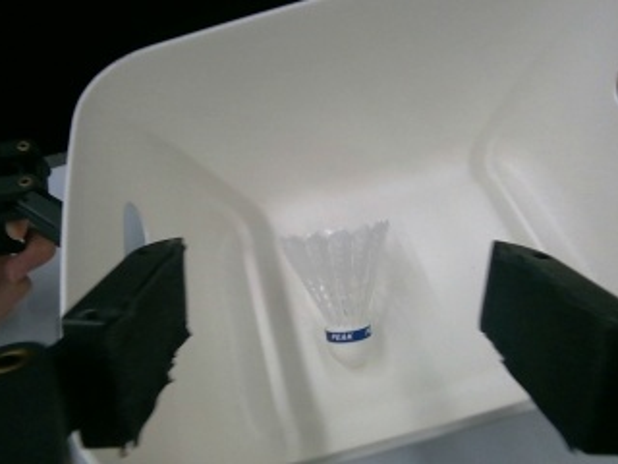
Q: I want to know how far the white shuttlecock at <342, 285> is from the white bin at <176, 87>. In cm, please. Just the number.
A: 15.4
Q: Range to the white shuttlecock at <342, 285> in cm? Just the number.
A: 27.5
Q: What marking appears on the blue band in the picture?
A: White lettering reading "PEAK"
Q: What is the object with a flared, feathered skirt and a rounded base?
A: It is a badminton shuttlecock.
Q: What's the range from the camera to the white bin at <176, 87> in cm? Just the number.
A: 20.6
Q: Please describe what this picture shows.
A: A white shuttlecock lies inside a white plastic bin, with the dark jaws of a gripper visible on either side.
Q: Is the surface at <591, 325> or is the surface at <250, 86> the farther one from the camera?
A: surface at <250, 86>
